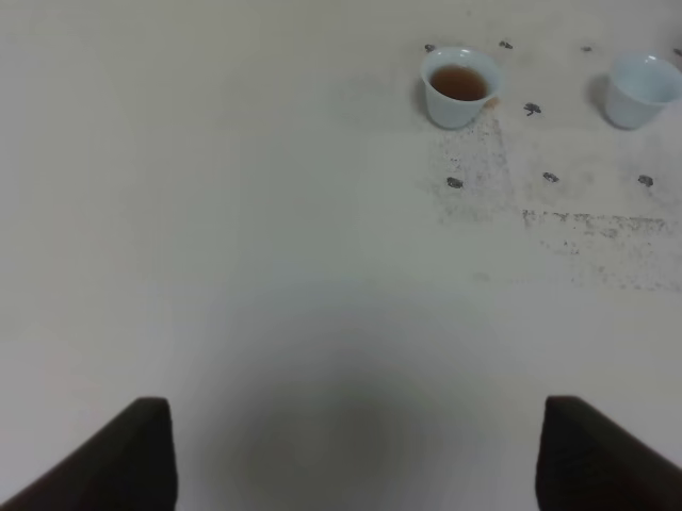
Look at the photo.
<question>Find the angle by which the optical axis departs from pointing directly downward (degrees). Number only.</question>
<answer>36</answer>
